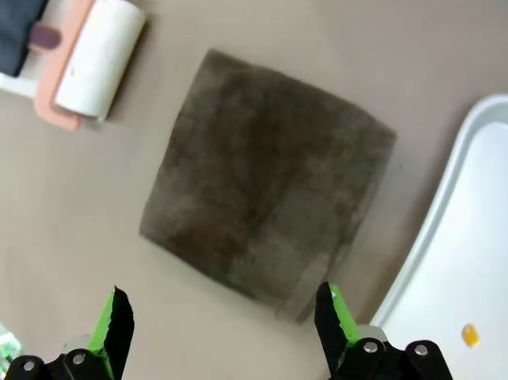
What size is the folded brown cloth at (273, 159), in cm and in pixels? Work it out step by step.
True span ≈ 16.3 cm
Edge pixels: (219, 282), (307, 84)
Apparent span = √((307 − 219)² + (282 − 84)²) = 217 px
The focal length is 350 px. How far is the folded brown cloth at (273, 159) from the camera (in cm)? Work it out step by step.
Depth = focal length × true span ÷ apparent span = 350 × 16.3 ÷ 217 = 26.3 cm
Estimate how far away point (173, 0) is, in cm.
28.9
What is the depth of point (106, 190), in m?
0.321
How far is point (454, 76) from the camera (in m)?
0.201
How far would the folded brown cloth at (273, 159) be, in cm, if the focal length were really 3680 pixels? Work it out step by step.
Depth = focal length × true span ÷ apparent span = 3680 × 16.3 ÷ 217 = 276.4 cm
